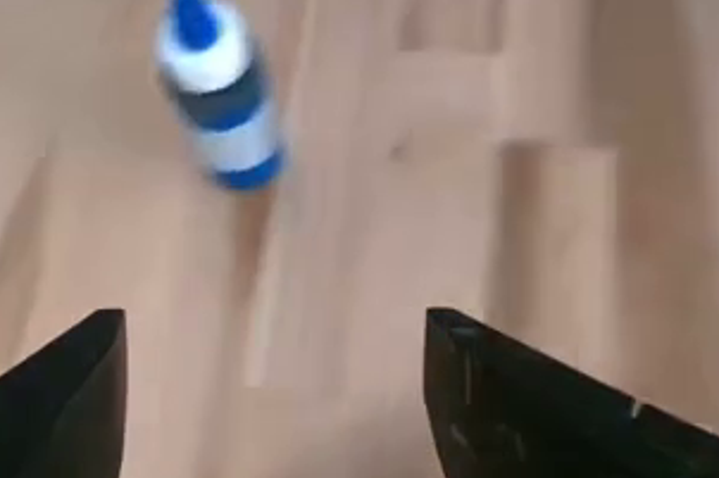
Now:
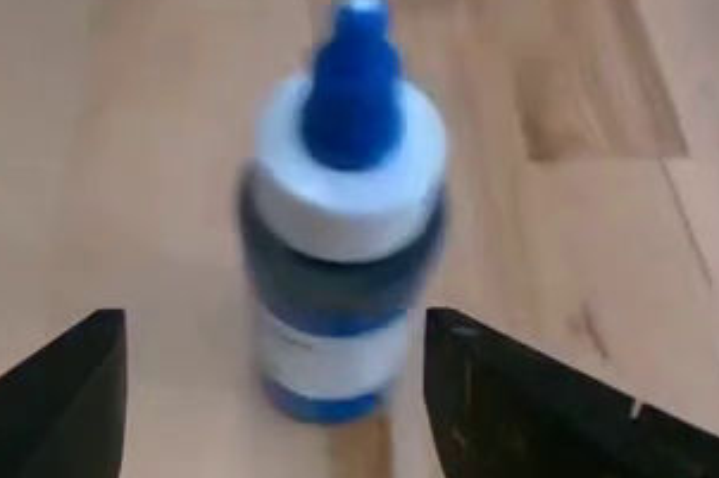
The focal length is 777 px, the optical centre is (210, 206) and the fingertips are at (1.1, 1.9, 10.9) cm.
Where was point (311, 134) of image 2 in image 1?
[180, 35]
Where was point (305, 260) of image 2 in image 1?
[193, 94]
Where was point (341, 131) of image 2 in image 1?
[191, 33]
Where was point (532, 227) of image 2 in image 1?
[388, 90]
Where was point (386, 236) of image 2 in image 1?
[223, 78]
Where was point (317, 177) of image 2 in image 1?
[185, 54]
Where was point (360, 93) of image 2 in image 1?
[194, 23]
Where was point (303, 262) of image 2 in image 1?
[190, 93]
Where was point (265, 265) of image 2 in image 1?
[176, 93]
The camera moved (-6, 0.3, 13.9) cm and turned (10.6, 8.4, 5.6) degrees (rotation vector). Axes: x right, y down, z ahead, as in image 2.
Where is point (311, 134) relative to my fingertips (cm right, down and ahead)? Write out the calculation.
In image 1: (180, 35)
Lens distortion: small
With the camera's turn undone = (180, 35) rotated by (-10.6, -8.4, -5.6) degrees = (57, 189)
Disparity in x = 57 - 311 = -254 px
Pixels from centre = 57 - 210 = -153 px
Depth = (focal length * move right - pixels from centre * move ahead) / disparity = (777 * (-6) - (-153) * 13.9) / (-254) = (-4662 - (-2126.7)) / (-254) = -2535.3 / (-254) = 10.0 cm
Right of the camera = (x - centre x) * depth / focal length = (311 - 210) * 10.0 / 777 = 1.3 cm
Down from the camera = (y - centre y) * depth / focal length = (134 - 206) * 10.0 / 777 = -0.9 cm
Offset = (right, down, depth) - fingertips = (1.3, -0.9, 10.0) - (1.1, 1.9, 10.9) = (0.2, -2.8, -0.9) cm
Is that point where the fingertips would close? no
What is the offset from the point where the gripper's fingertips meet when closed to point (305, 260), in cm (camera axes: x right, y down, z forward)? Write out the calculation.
In image 1: (193, 94)
Lens distortion: small
With the camera's turn undone = (193, 94) rotated by (-10.6, -8.4, -5.6) degrees = (74, 246)
Disparity in x = 74 - 305 = -231 px
Pixels from centre = 74 - 210 = -136 px
Depth = (focal length * move right - pixels from centre * move ahead) / disparity = (777 * (-6) - (-136) * 13.9) / (-231) = (-4662 - (-1890.4)) / (-231) = -2771.6 / (-231) = 12.0 cm
Right of the camera = (x - centre x) * depth / focal length = (305 - 210) * 12.0 / 777 = 1.5 cm
Down from the camera = (y - centre y) * depth / focal length = (260 - 206) * 12.0 / 777 = 0.8 cm
Offset = (right, down, depth) - fingertips = (1.5, 0.8, 12.0) - (1.1, 1.9, 10.9) = (0.4, -1.1, 1.1) cm
Is that point where the fingertips would close? maybe
